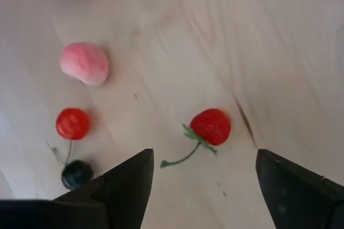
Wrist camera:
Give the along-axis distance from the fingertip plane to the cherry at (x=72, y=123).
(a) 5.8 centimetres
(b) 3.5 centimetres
a

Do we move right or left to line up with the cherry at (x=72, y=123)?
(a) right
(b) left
b

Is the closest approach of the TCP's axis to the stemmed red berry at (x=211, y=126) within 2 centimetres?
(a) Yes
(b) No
a

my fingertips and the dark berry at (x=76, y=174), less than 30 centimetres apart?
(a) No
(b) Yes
b

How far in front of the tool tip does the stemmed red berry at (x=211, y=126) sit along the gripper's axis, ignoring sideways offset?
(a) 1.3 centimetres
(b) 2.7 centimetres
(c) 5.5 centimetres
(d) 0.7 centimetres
b

